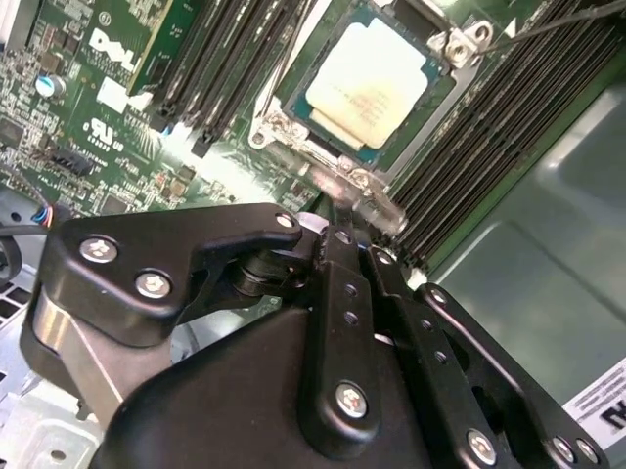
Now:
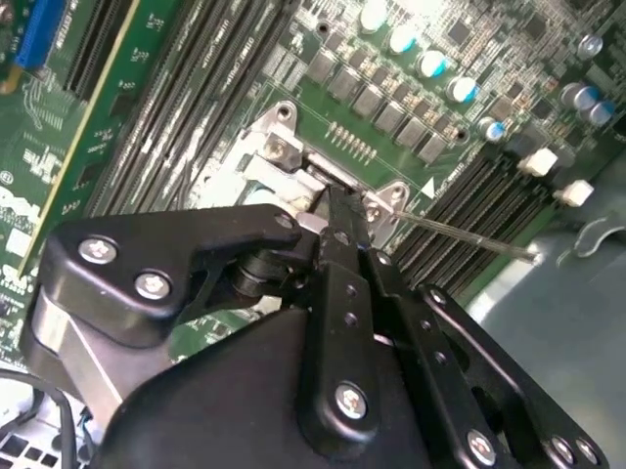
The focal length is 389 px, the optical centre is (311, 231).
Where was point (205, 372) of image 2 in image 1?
on the gripper
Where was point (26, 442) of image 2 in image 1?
hidden
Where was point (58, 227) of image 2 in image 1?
on the gripper
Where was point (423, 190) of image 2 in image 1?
[505, 30]
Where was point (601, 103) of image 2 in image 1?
out of view
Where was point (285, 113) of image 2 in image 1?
out of view
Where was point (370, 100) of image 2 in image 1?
out of view
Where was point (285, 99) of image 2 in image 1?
out of view
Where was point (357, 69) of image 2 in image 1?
out of view
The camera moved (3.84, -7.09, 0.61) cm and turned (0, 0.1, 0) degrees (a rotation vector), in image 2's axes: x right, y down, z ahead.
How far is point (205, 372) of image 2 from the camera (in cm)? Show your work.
Match in image 1: it moves with the camera, so can't triangulate
Depth by eye ~ 6.5 cm
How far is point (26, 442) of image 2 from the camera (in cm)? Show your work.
Match in image 1: hidden, so can't triangulate
Depth by eye ~ 23.7 cm
